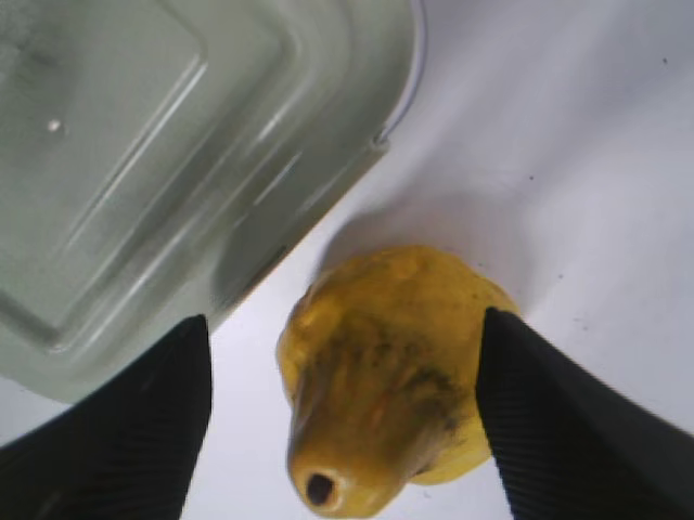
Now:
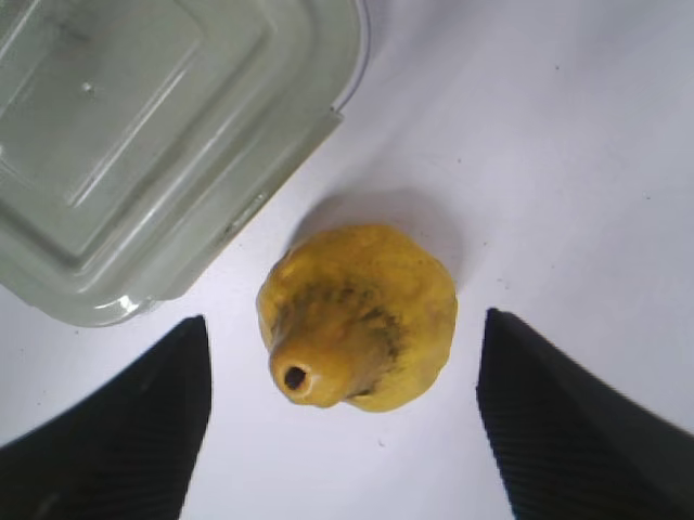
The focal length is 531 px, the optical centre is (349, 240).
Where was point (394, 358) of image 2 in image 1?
[451, 431]
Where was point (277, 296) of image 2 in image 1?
[297, 352]
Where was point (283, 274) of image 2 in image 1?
[303, 323]
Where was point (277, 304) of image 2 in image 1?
[297, 365]
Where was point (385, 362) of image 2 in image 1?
[440, 439]
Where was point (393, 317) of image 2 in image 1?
[446, 378]
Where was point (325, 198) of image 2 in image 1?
[352, 212]
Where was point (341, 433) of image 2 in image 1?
hidden
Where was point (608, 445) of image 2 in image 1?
on the gripper
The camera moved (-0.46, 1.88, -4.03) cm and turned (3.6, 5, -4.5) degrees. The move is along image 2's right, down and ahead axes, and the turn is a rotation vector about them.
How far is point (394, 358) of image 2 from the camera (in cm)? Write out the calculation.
Same point in image 1: (451, 431)
Lens distortion: small
Without the rotation = (451, 431) rotated by (-3.6, -5, 4.5) degrees = (389, 473)
Parallax in y = 473 - 358 = 115 px
Pixels from centre = 473 - 240 = 233 px
Depth = (focal length × move down - pixels from centre × move ahead) / parallax = (531 × 1.88 - 233 × (-4.03)) / 115 = (998.28 - (-938.99)) / 115 = 1937.27 / 115 = 16.8 cm
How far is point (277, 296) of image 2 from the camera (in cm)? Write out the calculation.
Same point in image 1: (297, 352)
Lens distortion: small
Without the rotation = (297, 352) rotated by (-3.6, -5, 4.5) degrees = (238, 383)
Parallax in y = 383 - 296 = 87 px
Pixels from centre = 383 - 240 = 143 px
Depth = (focal length × move down - pixels from centre × move ahead) / parallax = (531 × 1.88 - 143 × (-4.03)) / 87 = (998.28 - (-576.29)) / 87 = 1574.57 / 87 = 18.1 cm
